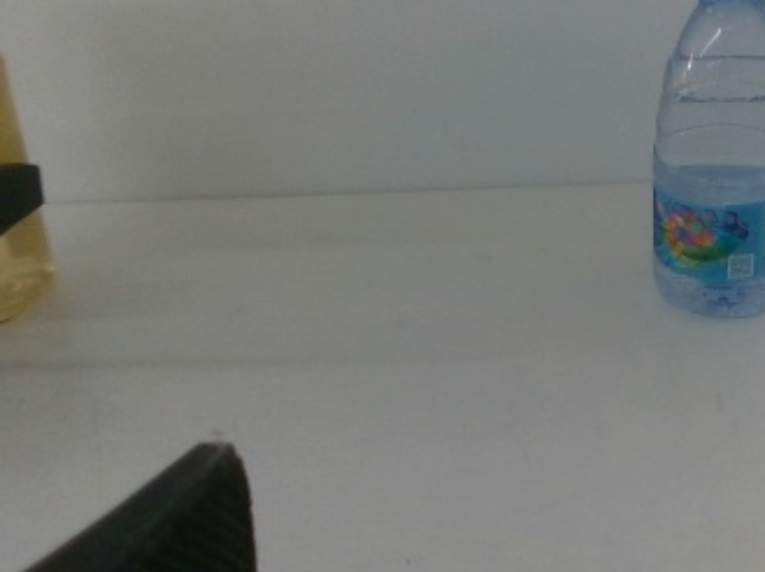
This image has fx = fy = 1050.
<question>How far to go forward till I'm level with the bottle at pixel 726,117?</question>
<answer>About 351 mm.</answer>
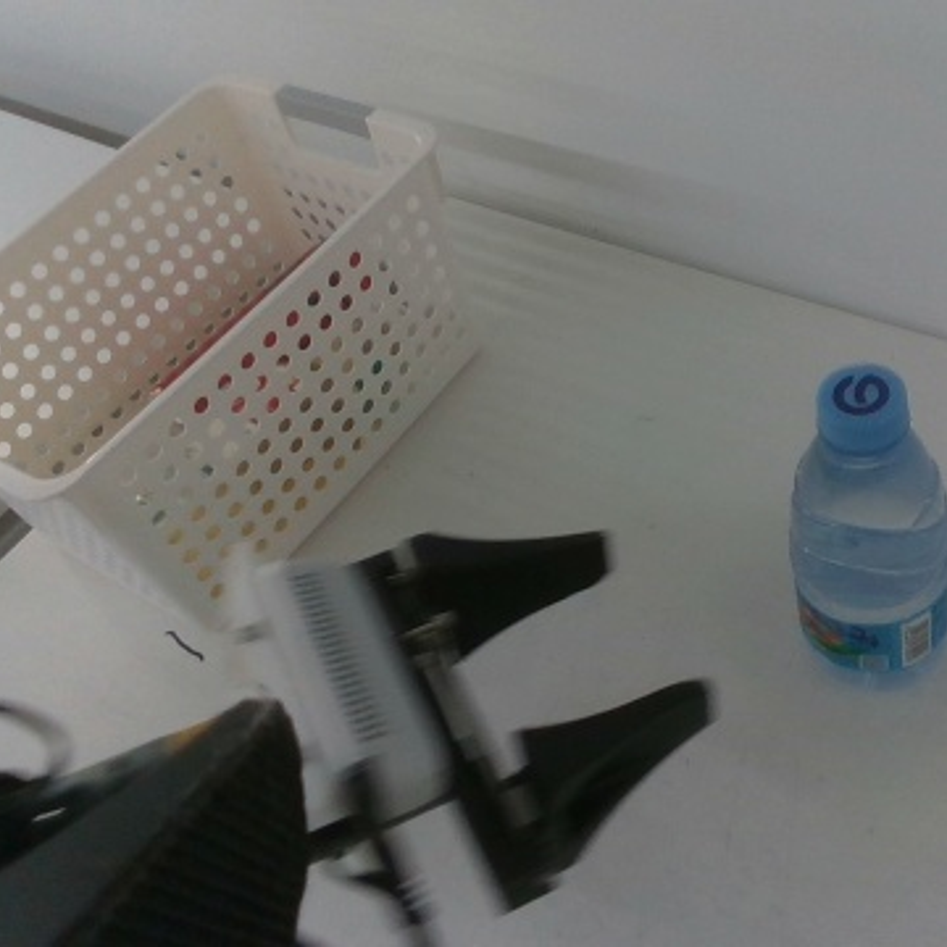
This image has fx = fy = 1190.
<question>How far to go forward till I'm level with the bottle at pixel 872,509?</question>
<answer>About 301 mm.</answer>
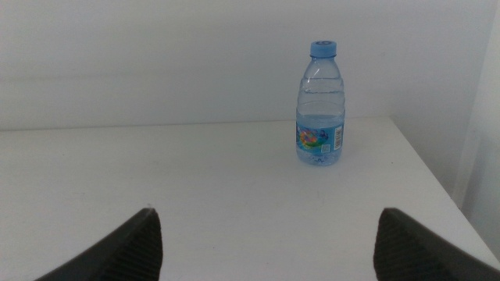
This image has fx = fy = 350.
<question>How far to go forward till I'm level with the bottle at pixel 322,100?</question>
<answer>About 351 mm.</answer>
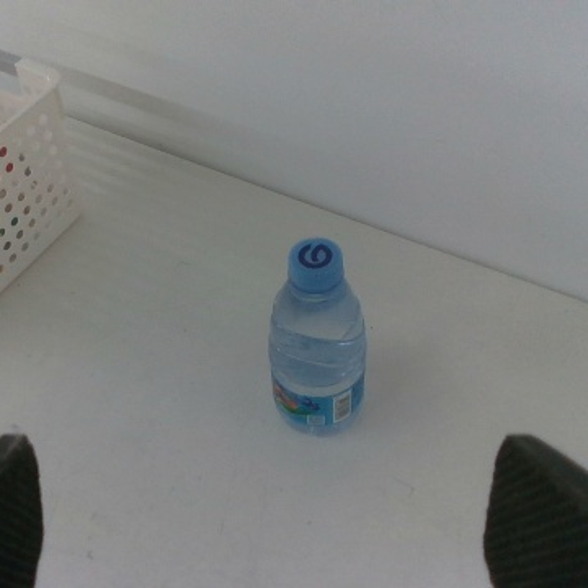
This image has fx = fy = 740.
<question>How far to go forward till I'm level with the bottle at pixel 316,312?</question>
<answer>About 301 mm.</answer>
